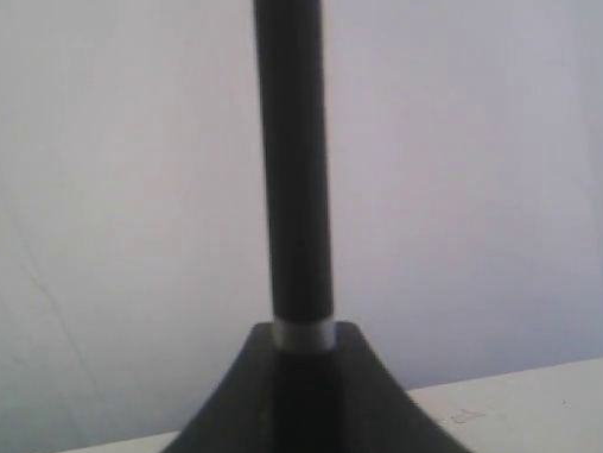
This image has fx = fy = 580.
What depth would a depth sensor at the camera report for point (570, 409)? Give it in millimeters. Number only.
=> 382
Can you measure point (570, 409) to point (56, 109)? Give it in millimeters. Number only.
=> 408
In this image, is point (44, 234) over 300 millimetres away from the camera?
=> yep
Tell me the distance between the camera and point (145, 238). Give it in millimeters. Number only.
=> 469
Guess how far point (190, 251) is from the lens. Give it in millimeters. Number only.
=> 473
Can you estimate how far point (190, 251) is from point (44, 234)? Give it in millimeters. Number only.
=> 117
